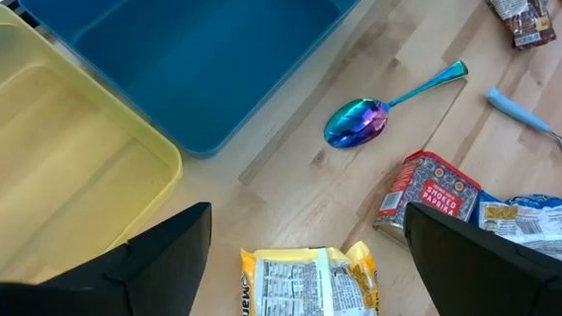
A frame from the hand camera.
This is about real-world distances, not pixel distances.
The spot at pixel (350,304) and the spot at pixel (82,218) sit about 0.226m from each other.
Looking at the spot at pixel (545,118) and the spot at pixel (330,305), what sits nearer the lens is the spot at pixel (330,305).
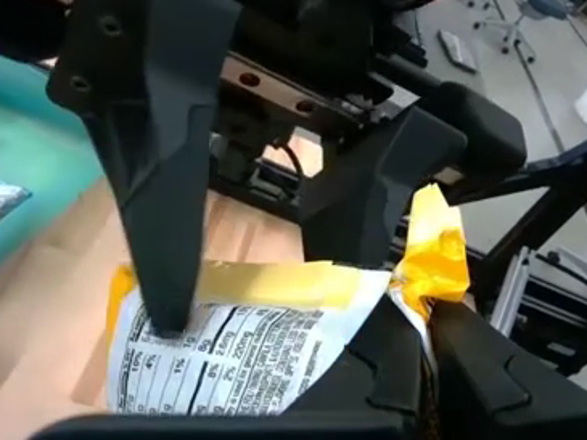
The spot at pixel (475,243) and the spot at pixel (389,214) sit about 0.656m from each other.
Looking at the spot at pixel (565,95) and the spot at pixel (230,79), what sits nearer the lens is the spot at pixel (230,79).
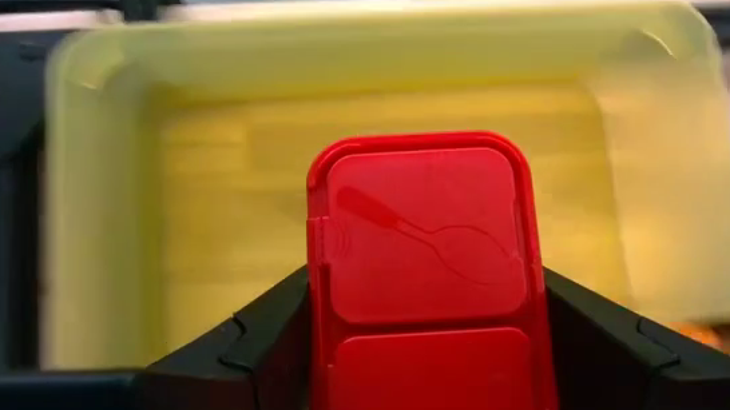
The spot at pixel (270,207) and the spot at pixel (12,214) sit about 0.111m from each other.
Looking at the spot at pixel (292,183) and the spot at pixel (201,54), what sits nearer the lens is the spot at pixel (201,54).
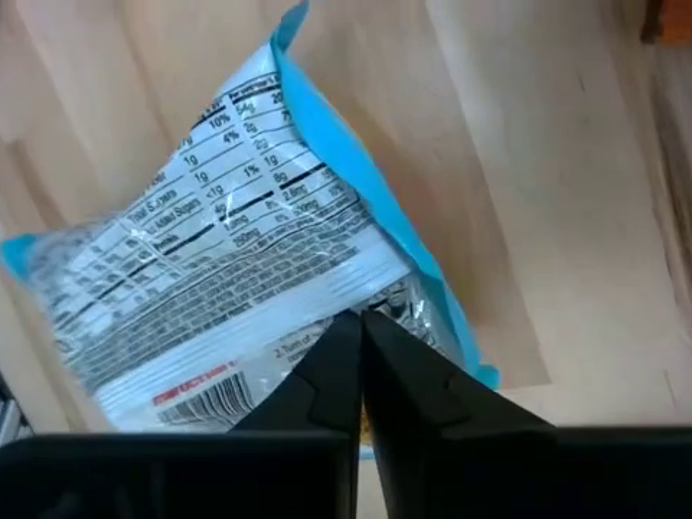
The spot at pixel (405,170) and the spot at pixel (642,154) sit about 0.054m from each other.
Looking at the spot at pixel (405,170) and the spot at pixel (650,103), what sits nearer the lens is the spot at pixel (650,103).
